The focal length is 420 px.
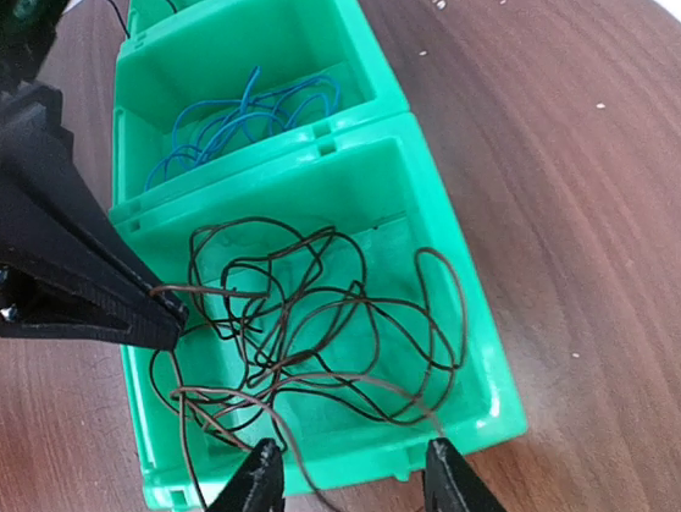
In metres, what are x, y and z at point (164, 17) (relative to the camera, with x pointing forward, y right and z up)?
(0.267, -0.139, 0.185)

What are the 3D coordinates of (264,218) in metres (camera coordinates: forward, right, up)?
(0.176, -0.033, 0.016)

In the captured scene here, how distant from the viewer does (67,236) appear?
0.102 m

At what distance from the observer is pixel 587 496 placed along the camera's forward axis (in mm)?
159

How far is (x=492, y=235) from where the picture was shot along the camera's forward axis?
8.23 inches

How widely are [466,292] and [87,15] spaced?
0.540 metres

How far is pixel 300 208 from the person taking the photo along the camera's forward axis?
0.178m

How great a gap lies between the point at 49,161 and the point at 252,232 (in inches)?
3.77

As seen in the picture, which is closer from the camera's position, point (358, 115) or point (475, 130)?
point (358, 115)

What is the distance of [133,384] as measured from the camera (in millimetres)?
181

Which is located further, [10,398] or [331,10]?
[10,398]

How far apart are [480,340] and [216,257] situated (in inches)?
5.12

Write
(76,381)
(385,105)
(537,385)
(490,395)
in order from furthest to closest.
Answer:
(76,381)
(537,385)
(385,105)
(490,395)

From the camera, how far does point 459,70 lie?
0.797 feet

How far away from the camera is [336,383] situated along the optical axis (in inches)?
7.98

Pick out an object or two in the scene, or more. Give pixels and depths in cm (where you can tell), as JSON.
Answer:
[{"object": "bin", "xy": [469, 279], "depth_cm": 12.8}, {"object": "dark cables", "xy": [316, 315]}]

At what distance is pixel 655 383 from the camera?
166 millimetres

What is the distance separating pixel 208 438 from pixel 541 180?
235 mm
